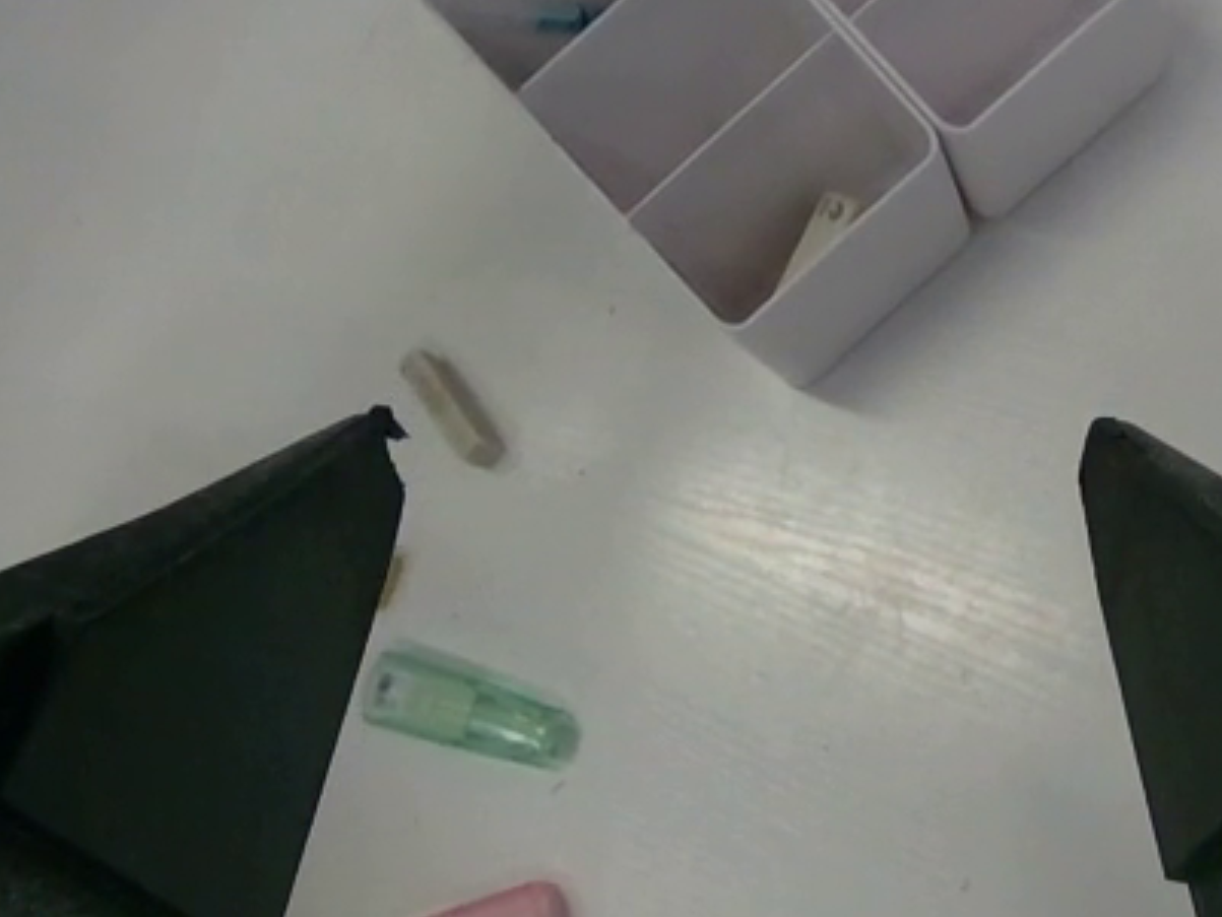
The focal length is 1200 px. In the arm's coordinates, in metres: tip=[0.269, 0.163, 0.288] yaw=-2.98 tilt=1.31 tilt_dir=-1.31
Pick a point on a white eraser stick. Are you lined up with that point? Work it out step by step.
White eraser stick: at (434, 379)
Spot straight below the gripper: (1056, 679)
Gap right in the picture ≈ -0.233 m
Gap up in the picture ≈ 0.120 m
Picture right, in the arm's axes = (cos(yaw), sin(yaw)) = (cos(-2.98), sin(-2.98)) = (-0.987, -0.161)
Picture up, in the arm's axes = (-sin(yaw), cos(yaw)) = (0.161, -0.987)
Move = gap right * picture right + gap up * picture up = -0.233 * (-0.987, -0.161) + 0.120 * (0.161, -0.987) = (0.249, -0.081) m
Goal = tip + move = (0.269, 0.163) + (0.249, -0.081) = (0.518, 0.082) m
Distance to move = sqrt(0.249^2 + (-0.081)^2) = 0.262 m
Lined up (within 0.02 m)? 0.262 >= 0.02, so no
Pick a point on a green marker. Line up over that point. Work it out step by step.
Green marker: at (428, 696)
Spot straight below the gripper: (1056, 679)
Gap right in the picture ≈ -0.224 m
Gap up in the picture ≈ -0.001 m
Picture right, in the arm's axes = (cos(yaw), sin(yaw)) = (cos(-2.98), sin(-2.98)) = (-0.987, -0.161)
Picture up, in the arm's axes = (-sin(yaw), cos(yaw)) = (0.161, -0.987)
Move = gap right * picture right + gap up * picture up = -0.224 * (-0.987, -0.161) + (-0.001) * (0.161, -0.987) = (0.221, 0.037) m
Goal = tip + move = (0.269, 0.163) + (0.221, 0.037) = (0.490, 0.200) m
Distance to move = sqrt(0.221^2 + 0.037^2) = 0.224 m
Lined up before moving (within 0.02 m)? 0.224 >= 0.02, so no
